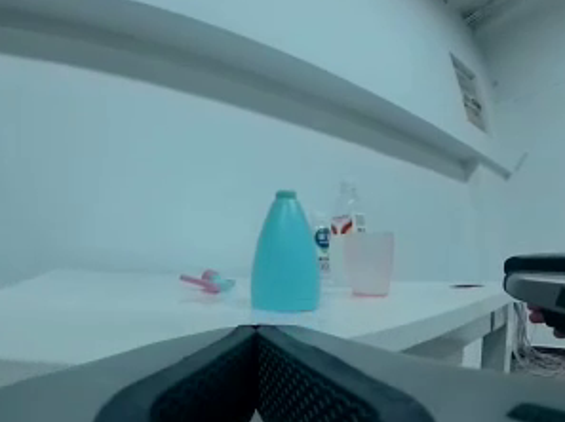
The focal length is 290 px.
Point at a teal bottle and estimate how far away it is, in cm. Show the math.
Position in the image: (286, 265)
Edges: (255, 251), (314, 251)
Size in the image = 314 - 255 = 59 px
Actual size ≈ 6.6 cm
Depth = focal length * actual size / size in the image = 290 * 6.6 / 59 = 32.4 cm
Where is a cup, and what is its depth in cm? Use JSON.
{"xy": [368, 249], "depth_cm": 39.7}
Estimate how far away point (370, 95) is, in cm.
109.4
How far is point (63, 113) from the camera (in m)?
0.68
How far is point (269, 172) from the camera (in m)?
0.95
